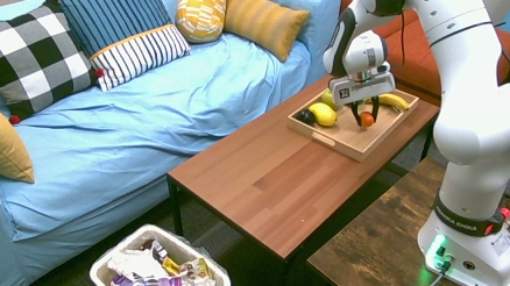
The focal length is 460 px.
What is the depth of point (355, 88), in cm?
143.6
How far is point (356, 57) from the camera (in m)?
1.262
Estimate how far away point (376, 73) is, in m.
1.400
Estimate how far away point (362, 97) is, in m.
1.447
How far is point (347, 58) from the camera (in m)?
1.238
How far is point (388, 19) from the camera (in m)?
1.101
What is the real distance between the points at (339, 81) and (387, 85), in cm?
15.0
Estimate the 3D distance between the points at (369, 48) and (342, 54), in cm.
9.9
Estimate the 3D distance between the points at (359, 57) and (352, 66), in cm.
3.1
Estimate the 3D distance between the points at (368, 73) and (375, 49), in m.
0.135
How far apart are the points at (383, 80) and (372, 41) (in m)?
0.199
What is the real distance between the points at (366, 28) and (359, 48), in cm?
14.1
